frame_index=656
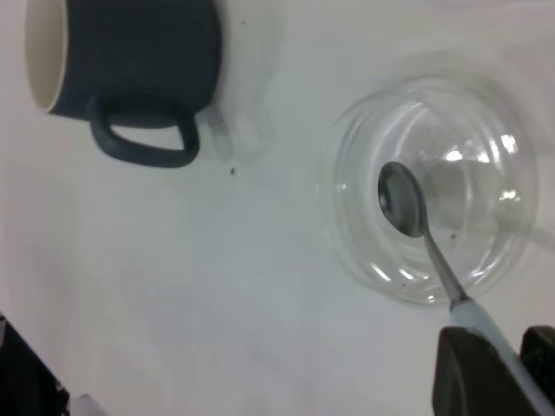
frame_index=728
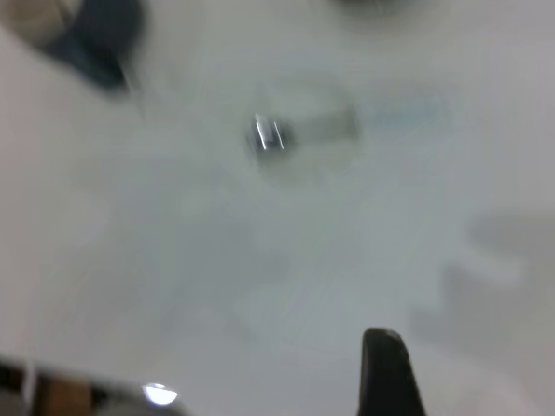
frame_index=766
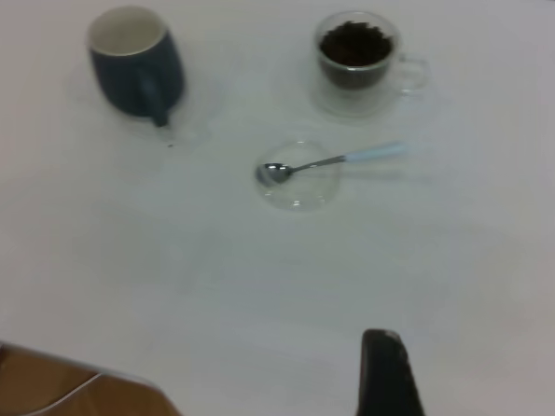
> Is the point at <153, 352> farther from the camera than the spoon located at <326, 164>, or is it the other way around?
the spoon located at <326, 164>
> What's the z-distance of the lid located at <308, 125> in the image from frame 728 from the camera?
42.5 cm
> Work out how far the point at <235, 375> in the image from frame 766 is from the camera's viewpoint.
45.9 cm
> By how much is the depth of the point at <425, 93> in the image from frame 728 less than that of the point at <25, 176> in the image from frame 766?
16.0 cm
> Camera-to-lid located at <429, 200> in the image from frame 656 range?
21.8 cm
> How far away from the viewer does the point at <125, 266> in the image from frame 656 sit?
45.4 cm
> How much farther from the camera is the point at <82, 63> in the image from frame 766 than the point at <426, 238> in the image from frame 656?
43.2 cm
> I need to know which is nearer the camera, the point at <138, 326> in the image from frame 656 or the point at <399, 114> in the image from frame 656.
the point at <399, 114> in the image from frame 656
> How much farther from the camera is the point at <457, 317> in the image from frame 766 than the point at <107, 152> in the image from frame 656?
19.4 cm
